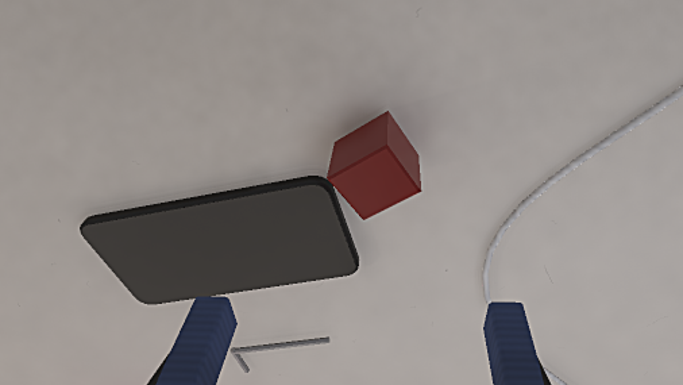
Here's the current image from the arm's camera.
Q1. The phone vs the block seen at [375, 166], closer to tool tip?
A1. the block

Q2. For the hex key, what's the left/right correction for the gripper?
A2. left: 3.3 inches

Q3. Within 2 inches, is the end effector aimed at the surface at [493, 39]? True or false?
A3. false

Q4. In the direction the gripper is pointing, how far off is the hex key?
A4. 4.6 inches

